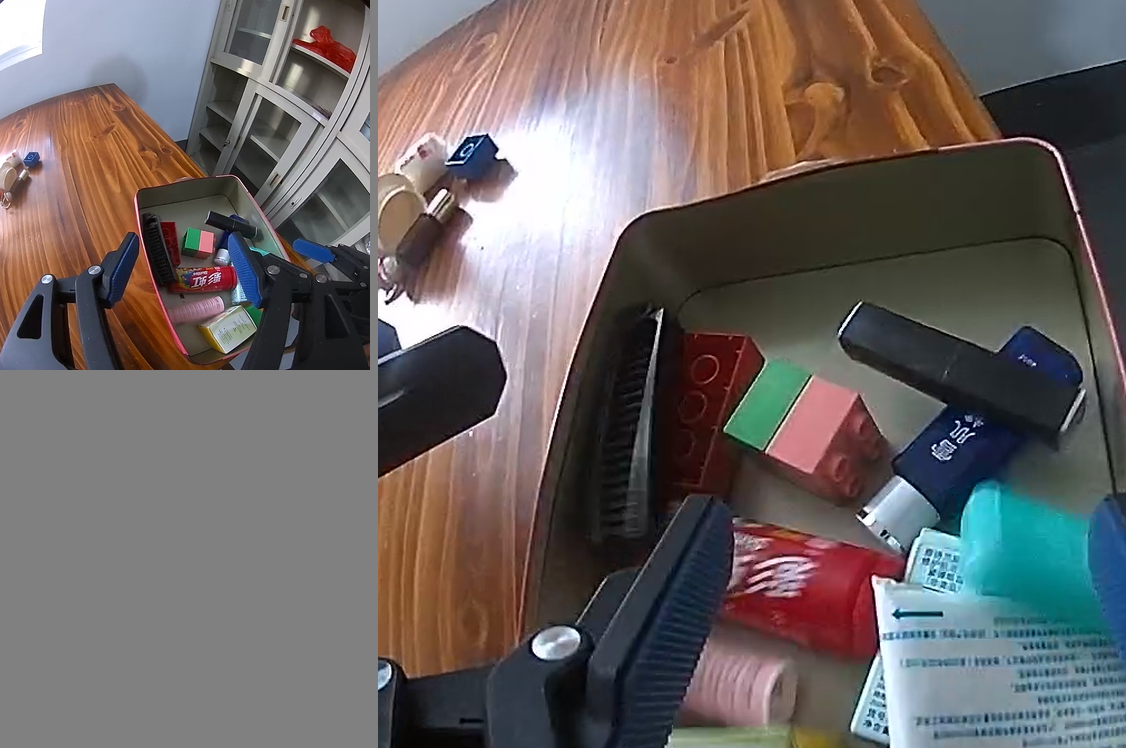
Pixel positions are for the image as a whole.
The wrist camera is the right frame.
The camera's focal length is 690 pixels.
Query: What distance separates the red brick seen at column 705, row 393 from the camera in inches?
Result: roughly 10.2in
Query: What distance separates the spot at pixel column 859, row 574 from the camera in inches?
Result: roughly 7.7in
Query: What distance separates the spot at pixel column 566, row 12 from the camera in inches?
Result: roughly 25.4in
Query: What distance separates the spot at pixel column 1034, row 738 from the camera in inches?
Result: roughly 5.7in
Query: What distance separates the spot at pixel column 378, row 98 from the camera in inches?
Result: roughly 31.6in
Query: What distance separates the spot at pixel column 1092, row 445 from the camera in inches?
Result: roughly 8.2in
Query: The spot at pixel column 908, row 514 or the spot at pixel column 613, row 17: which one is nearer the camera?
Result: the spot at pixel column 908, row 514
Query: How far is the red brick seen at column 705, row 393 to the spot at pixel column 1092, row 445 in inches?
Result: roughly 5.5in
